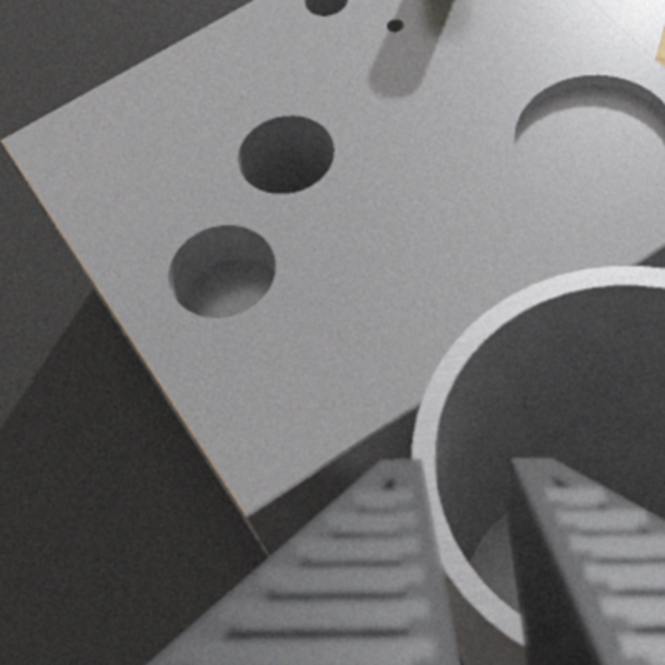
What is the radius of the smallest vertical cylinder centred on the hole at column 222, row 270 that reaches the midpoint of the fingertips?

around 110 mm

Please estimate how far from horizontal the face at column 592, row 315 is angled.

around 90°

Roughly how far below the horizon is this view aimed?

around 60°

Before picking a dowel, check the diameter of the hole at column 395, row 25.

around 5 mm

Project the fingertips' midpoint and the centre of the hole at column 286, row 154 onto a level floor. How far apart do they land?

around 134 mm

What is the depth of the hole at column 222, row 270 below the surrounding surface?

around 15 mm

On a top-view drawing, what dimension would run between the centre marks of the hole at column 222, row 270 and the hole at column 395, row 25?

around 82 mm

